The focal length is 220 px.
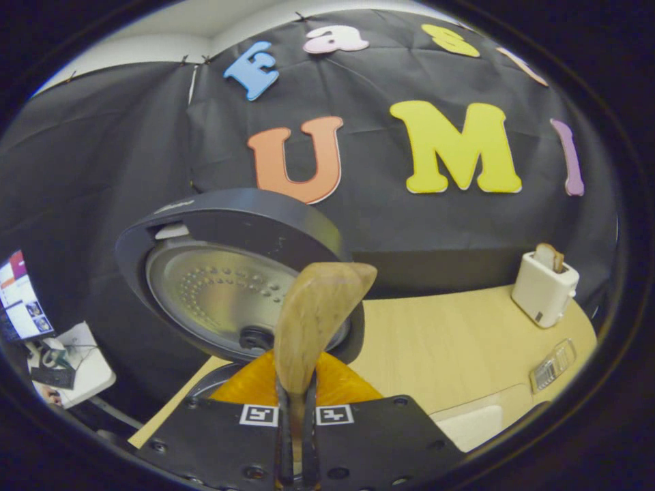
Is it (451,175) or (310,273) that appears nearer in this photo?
(310,273)

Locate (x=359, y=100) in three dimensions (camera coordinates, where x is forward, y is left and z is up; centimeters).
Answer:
(56.1, -12.4, 51.2)

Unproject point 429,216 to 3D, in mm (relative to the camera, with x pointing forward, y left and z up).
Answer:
(588, -290, 97)

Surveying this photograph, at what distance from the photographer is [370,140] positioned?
1.930ft

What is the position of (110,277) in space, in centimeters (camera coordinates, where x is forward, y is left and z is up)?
(48.3, 72.0, -10.3)

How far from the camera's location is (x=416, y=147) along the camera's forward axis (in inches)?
21.45

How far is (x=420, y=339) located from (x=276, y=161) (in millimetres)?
720

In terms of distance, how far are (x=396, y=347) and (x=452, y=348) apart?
0.14m

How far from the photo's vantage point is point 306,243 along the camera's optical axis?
106 mm

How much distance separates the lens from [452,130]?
0.49m

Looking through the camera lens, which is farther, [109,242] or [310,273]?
[109,242]

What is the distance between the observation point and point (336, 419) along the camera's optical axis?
57mm

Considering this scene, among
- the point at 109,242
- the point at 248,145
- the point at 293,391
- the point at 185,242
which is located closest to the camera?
the point at 293,391

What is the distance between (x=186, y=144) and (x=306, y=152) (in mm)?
504

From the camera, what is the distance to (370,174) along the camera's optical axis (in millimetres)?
614

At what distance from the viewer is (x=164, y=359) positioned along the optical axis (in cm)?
61.2

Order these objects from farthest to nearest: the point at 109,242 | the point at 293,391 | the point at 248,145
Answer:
the point at 248,145
the point at 109,242
the point at 293,391

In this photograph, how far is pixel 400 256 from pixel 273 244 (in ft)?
1.94

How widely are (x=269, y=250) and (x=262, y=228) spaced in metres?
0.01

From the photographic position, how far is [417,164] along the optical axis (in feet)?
1.84

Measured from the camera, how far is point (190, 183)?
0.74 m

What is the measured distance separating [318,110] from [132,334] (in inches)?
44.28

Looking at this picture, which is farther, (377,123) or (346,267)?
(377,123)
